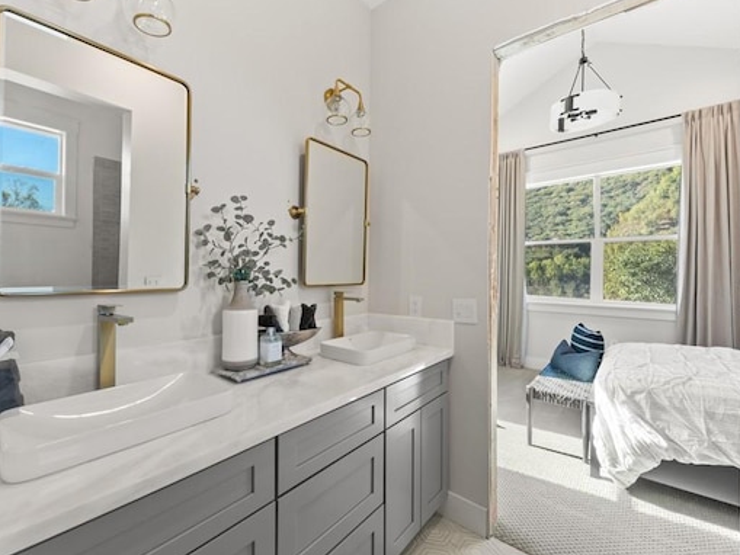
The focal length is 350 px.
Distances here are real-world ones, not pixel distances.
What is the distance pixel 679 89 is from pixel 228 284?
404 centimetres

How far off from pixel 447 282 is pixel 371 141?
991mm

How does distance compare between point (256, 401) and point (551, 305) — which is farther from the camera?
point (551, 305)

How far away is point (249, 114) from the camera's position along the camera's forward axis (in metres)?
1.46

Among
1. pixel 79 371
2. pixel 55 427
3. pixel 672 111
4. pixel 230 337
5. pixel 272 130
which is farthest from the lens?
pixel 672 111

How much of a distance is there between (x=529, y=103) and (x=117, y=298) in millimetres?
3963

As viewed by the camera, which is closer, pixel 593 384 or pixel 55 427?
pixel 55 427

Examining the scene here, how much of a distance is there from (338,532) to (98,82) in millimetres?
1596

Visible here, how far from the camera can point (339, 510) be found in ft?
3.66

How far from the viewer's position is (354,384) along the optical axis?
1213 millimetres

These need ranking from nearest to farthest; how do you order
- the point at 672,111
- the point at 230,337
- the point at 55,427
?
the point at 55,427
the point at 230,337
the point at 672,111

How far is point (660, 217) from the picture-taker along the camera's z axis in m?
3.50

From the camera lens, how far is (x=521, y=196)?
3.86 metres

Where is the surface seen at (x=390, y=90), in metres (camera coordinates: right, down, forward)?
(0.11, -1.10, 2.05)

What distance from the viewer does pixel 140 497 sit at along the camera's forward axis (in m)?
0.64

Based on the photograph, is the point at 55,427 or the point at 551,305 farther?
the point at 551,305

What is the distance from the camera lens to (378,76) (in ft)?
6.91

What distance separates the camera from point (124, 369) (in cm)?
106

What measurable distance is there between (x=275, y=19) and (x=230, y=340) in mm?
1469

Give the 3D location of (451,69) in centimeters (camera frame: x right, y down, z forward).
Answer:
(41, -107, 181)

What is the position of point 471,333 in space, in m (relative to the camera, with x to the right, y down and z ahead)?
(0.50, 0.28, 1.76)

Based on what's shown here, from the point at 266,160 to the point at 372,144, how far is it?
32.1 inches

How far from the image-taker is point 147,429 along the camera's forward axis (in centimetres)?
76
